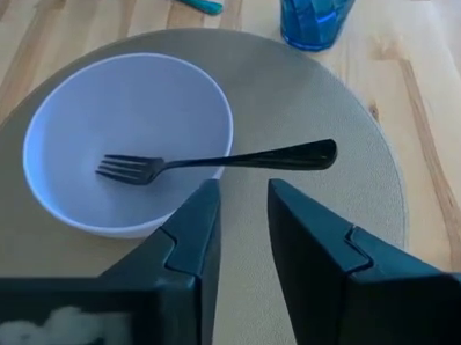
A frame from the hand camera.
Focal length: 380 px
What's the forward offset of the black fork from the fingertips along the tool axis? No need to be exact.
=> About 13 cm, forward only.
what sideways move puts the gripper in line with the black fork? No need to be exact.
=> Estimate: 1 cm left.
